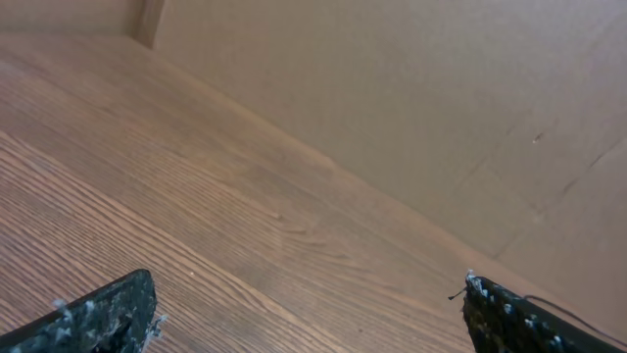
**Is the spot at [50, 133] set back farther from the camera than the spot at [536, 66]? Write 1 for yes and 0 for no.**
0

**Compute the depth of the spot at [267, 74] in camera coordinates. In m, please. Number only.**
0.608

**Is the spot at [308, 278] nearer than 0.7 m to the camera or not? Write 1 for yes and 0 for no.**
1

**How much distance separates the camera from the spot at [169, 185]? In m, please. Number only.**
0.356

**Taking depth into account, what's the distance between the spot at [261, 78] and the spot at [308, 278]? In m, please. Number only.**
0.415

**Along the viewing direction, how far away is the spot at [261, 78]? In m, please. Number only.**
0.614

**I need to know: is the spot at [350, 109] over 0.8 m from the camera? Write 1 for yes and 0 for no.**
0

